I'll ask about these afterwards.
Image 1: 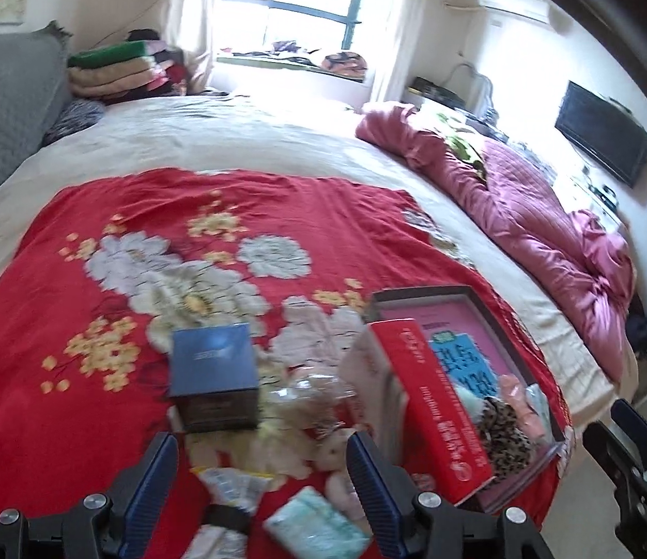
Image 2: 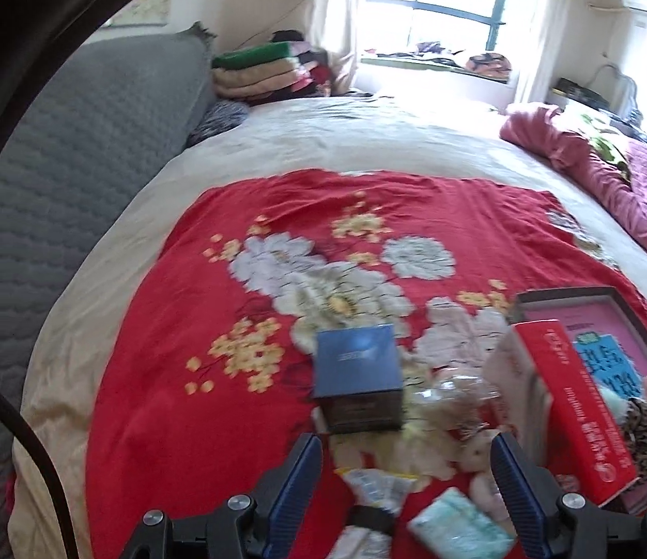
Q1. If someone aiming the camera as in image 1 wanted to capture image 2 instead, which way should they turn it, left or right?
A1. left

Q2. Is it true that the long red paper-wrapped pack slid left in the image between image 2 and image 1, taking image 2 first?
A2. yes

